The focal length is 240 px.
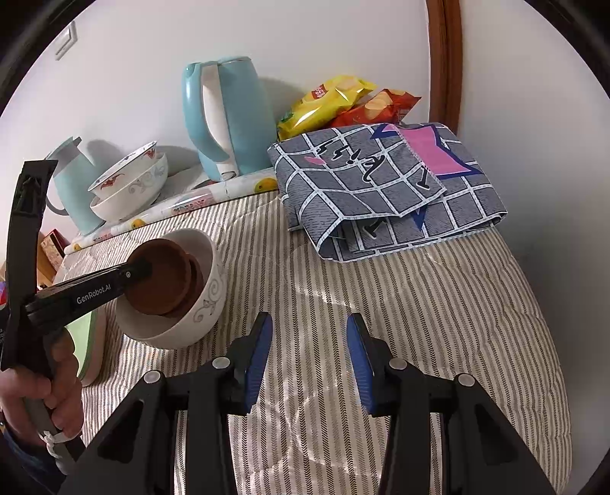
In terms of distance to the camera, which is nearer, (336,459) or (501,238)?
(336,459)

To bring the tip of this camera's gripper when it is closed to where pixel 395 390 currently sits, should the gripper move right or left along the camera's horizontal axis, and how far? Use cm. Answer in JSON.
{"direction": "right", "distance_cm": 2.8}

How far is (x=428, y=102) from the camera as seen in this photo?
0.40 m

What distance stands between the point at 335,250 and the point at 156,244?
178 millimetres

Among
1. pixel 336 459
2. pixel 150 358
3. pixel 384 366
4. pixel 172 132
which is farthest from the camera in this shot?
pixel 172 132

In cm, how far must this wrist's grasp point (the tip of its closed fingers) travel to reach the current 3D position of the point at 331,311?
7.8

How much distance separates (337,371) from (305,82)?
0.48 metres

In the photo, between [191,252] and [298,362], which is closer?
[298,362]

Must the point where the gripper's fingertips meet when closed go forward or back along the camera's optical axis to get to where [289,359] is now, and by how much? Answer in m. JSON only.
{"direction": "forward", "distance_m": 0.052}

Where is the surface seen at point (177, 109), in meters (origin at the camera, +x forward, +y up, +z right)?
(0.359, 0.314, -0.277)

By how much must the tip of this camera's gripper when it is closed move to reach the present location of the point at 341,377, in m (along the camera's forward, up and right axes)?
(0.037, -0.056, 0.023)

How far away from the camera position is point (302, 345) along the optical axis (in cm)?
18.8

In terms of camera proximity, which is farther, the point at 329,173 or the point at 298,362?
the point at 329,173

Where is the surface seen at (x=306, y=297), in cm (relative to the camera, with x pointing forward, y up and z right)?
(21.7, -3.5, -0.3)

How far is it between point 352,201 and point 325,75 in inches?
13.35

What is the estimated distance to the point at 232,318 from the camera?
21.2cm

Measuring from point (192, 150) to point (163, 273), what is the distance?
1.251ft

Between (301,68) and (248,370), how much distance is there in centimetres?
48.7

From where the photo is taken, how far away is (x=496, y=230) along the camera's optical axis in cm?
23.3

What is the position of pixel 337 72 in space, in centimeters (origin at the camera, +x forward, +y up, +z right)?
(35.1, 36.9, 5.3)

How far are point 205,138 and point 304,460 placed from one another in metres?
0.35

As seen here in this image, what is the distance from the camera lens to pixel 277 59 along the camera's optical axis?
1.052 ft

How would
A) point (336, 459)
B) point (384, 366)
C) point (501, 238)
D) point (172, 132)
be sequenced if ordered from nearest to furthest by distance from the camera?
1. point (384, 366)
2. point (336, 459)
3. point (501, 238)
4. point (172, 132)

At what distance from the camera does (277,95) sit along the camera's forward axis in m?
0.38

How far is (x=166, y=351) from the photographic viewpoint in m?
0.20

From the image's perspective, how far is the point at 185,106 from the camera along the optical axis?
21.5 centimetres

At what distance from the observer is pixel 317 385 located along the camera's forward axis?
0.542 feet
